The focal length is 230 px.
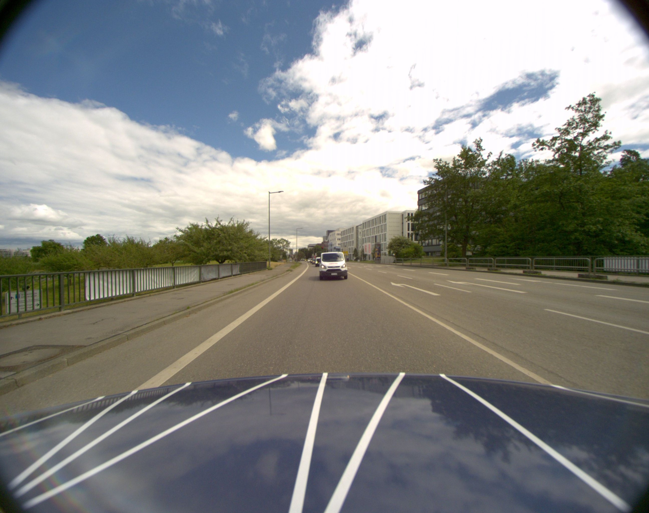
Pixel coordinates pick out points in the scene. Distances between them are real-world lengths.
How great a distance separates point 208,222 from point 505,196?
32.3m

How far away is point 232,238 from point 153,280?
15873 millimetres

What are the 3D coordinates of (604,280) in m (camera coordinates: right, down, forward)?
(12.91, 1.00, 10.57)

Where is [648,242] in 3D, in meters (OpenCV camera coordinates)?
(26.90, -1.34, 18.97)

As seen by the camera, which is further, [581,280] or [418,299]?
[581,280]

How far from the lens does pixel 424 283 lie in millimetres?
13390

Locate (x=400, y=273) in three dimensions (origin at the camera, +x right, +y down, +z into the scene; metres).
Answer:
(6.70, 1.32, 20.55)

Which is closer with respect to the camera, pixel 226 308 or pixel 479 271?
pixel 226 308

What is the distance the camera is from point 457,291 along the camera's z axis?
32.8ft

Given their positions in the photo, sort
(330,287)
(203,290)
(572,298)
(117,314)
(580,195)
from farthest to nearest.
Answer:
1. (580,195)
2. (330,287)
3. (203,290)
4. (572,298)
5. (117,314)

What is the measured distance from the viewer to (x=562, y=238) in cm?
2077

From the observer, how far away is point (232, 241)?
2433 cm

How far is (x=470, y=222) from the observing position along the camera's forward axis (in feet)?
89.5

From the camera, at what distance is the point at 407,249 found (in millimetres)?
45013

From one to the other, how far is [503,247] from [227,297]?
28164 millimetres

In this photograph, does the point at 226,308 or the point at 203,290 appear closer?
the point at 226,308

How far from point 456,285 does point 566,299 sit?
4370mm

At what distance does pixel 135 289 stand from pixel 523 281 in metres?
18.1

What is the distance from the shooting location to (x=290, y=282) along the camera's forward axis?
16.1 meters

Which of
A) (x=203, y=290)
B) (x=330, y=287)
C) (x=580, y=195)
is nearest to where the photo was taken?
(x=203, y=290)

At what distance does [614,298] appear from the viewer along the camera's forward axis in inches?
302

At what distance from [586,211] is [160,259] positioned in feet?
161

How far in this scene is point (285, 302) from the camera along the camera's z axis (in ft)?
28.6
